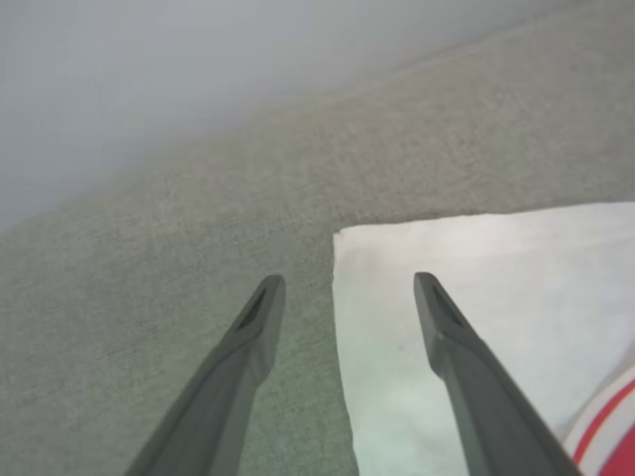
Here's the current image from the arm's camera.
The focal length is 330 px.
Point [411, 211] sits 16.1 cm from the camera.
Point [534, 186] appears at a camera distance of 15.3 cm.
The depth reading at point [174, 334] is 16.5 cm.
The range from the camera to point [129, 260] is 18.2 cm.
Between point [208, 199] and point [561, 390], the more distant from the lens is point [208, 199].
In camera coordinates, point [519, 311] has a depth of 14.1 cm.
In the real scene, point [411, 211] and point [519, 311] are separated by 6.9 cm, point to point.
